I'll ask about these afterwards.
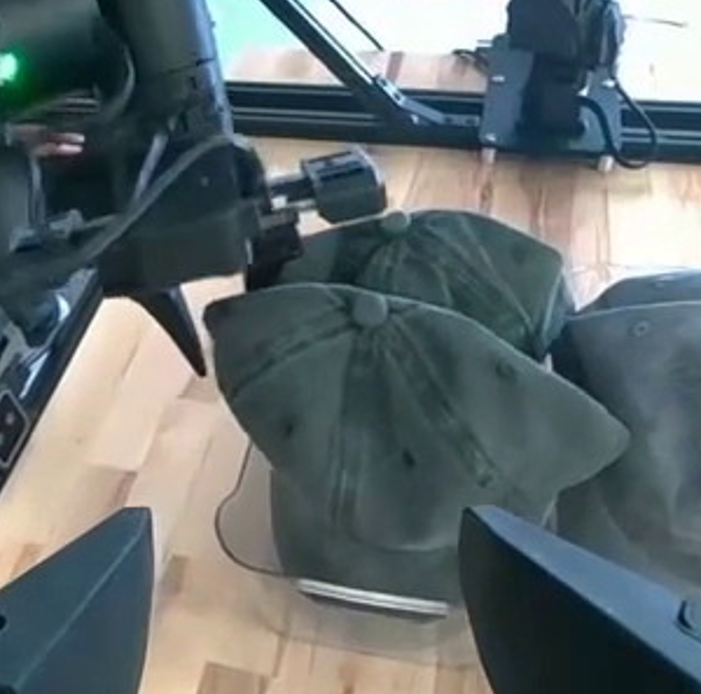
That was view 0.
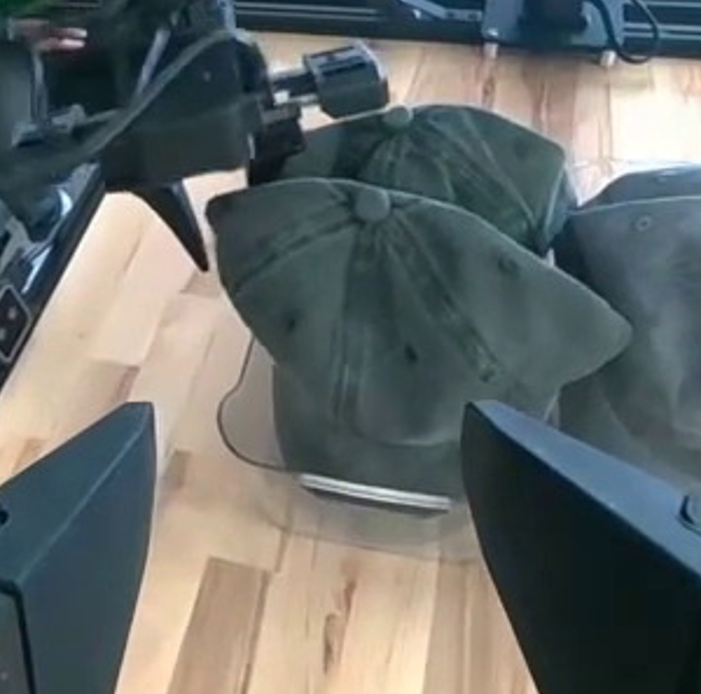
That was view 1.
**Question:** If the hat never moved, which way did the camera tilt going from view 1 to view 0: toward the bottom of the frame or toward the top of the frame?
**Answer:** toward the top of the frame

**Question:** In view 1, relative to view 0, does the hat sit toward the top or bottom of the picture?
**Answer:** top

